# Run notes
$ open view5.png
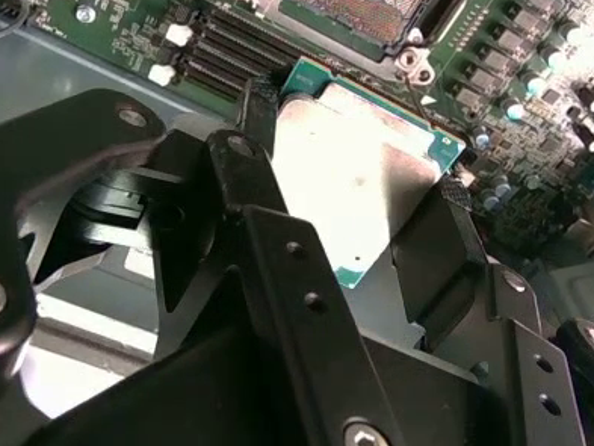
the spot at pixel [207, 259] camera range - 101 millimeters.
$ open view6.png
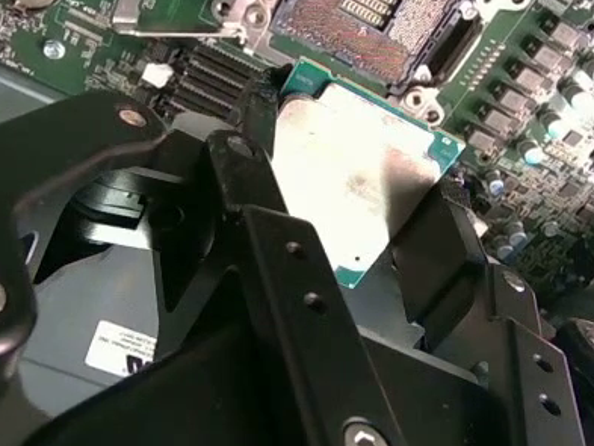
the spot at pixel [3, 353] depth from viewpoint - 62 millimeters.
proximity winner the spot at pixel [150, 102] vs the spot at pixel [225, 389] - The spot at pixel [225, 389].
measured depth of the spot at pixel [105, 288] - 185 millimeters.
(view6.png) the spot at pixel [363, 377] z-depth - 73 millimeters.
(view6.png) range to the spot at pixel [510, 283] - 125 millimeters.
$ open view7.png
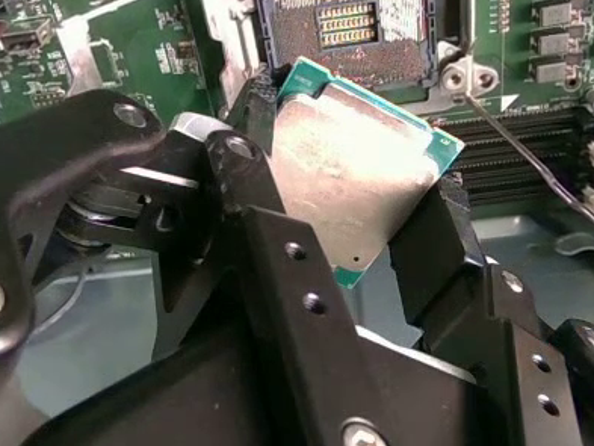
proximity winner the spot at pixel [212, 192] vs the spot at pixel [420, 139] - The spot at pixel [212, 192].
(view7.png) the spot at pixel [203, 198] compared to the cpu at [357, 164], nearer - The spot at pixel [203, 198].
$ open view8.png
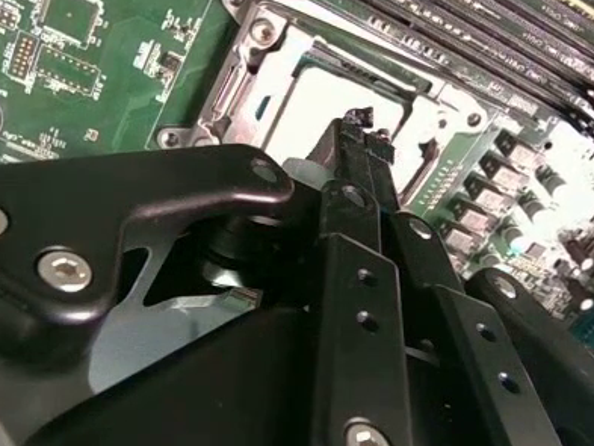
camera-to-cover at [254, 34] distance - 188 millimeters.
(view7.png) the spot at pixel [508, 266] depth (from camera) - 238 millimeters.
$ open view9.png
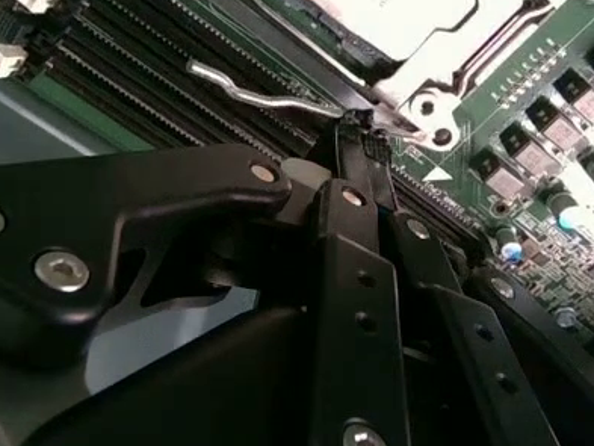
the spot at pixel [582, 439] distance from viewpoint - 94 millimeters.
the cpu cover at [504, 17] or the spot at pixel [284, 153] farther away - The spot at pixel [284, 153].
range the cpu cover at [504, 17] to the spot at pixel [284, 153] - 69 millimeters.
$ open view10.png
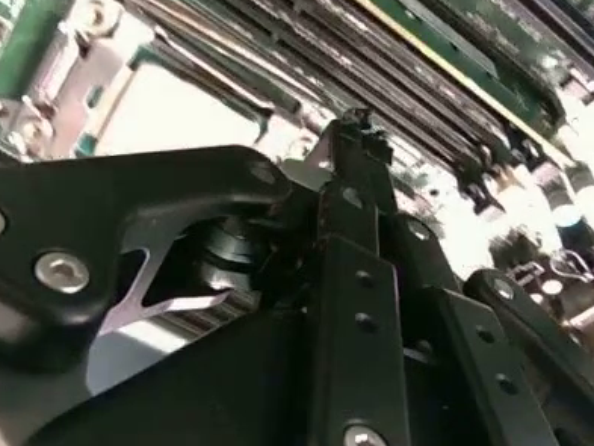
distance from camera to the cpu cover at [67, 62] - 167 millimeters.
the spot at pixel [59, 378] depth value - 73 millimeters.
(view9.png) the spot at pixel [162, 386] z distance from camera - 69 millimeters.
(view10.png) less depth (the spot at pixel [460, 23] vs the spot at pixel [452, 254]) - The spot at pixel [460, 23].
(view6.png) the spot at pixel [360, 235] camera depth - 151 millimeters.
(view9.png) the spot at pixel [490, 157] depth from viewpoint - 173 millimeters.
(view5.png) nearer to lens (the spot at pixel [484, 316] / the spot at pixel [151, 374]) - The spot at pixel [151, 374].
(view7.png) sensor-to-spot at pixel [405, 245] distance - 144 millimeters.
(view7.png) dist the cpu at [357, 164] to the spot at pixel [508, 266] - 123 millimeters.
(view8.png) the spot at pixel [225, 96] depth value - 200 millimeters.
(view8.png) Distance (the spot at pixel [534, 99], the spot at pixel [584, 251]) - 73 millimeters.
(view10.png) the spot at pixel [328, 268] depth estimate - 90 millimeters.
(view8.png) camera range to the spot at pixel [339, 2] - 189 millimeters.
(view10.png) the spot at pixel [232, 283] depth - 111 millimeters.
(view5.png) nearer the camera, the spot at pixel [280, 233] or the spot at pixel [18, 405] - The spot at pixel [18, 405].
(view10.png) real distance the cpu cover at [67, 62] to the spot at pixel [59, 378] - 119 millimeters.
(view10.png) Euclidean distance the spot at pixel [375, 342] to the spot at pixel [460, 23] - 108 millimeters.
